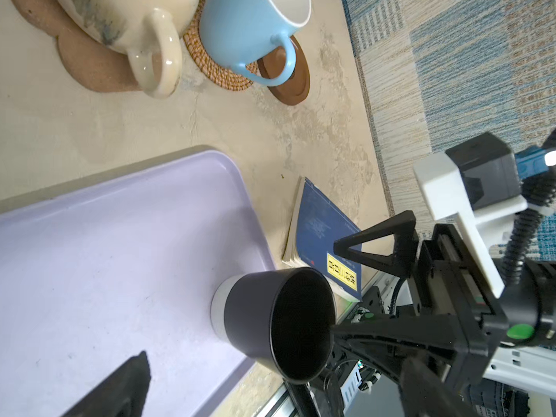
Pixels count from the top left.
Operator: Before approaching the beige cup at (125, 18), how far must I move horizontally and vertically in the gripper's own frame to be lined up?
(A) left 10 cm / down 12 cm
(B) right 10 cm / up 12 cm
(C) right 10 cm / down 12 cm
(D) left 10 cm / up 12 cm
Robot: (D) left 10 cm / up 12 cm
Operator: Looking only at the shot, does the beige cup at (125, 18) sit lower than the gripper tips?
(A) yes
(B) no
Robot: (B) no
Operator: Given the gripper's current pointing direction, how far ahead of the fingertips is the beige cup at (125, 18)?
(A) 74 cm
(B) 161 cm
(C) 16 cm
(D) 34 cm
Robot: (C) 16 cm
